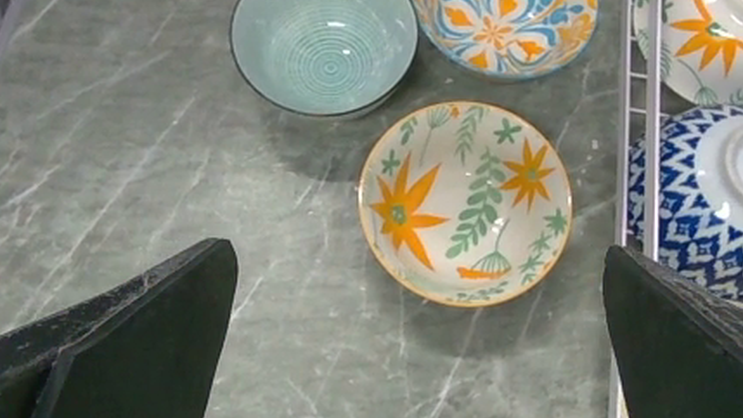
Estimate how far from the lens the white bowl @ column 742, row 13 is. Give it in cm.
38.9

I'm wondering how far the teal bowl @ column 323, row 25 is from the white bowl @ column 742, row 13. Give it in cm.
25.4

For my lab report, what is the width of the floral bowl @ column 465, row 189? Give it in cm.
11.9

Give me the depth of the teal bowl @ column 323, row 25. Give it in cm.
43.8

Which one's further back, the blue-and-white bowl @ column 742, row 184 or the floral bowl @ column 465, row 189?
floral bowl

